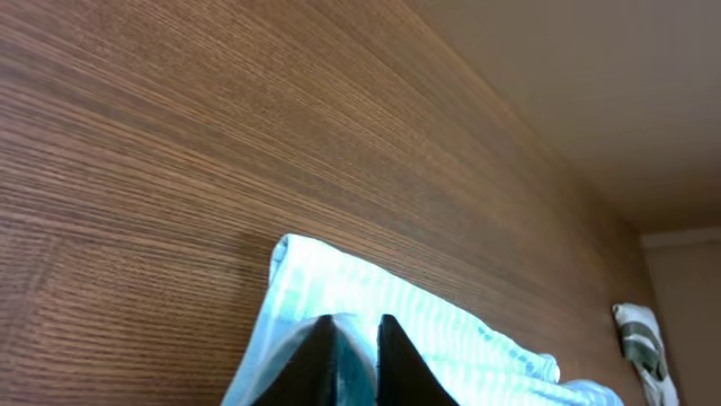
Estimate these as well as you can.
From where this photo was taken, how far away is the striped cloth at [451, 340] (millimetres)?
240 millimeters or so.

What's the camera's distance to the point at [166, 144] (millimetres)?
Around 155 millimeters.

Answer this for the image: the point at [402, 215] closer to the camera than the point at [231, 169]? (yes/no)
no

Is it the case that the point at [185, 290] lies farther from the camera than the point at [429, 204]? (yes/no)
no

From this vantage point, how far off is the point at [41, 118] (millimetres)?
Close to 128 millimeters.

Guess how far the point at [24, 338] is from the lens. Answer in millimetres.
Somewhere near 110 millimeters.

